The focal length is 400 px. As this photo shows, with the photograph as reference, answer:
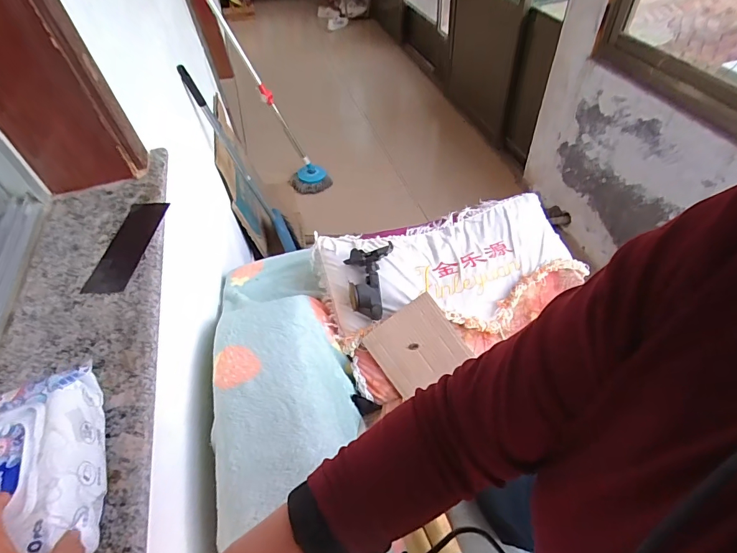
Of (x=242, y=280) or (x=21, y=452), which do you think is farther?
(x=242, y=280)

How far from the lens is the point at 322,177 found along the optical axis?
215.9cm

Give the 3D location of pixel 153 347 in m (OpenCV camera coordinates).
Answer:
(-0.239, 0.079, 0.446)

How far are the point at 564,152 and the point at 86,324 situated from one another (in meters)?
1.892

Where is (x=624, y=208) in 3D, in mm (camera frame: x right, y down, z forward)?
(990, -263, 1550)

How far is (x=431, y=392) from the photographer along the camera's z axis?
32.7 centimetres

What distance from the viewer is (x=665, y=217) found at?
1392 mm

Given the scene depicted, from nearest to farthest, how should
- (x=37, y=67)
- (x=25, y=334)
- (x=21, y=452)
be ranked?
(x=21, y=452), (x=25, y=334), (x=37, y=67)

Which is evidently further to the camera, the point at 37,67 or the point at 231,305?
the point at 231,305

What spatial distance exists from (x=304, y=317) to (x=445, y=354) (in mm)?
285

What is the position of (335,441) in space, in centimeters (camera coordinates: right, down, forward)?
(-4.6, 23.1, 56.0)

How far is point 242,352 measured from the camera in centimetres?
63.5

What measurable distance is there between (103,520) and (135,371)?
0.139 m

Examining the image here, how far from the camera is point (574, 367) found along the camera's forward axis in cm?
22.6

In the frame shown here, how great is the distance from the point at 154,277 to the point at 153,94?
4.738ft

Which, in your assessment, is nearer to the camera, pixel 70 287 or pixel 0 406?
pixel 0 406

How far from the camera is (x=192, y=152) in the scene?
72.75 inches

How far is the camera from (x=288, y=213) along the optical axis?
2031 mm

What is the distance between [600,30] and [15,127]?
186.0 centimetres

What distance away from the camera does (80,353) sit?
446 millimetres

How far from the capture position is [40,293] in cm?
51.1

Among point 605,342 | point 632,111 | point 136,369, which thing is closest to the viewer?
point 605,342

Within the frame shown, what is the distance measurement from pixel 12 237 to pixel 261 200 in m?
1.092
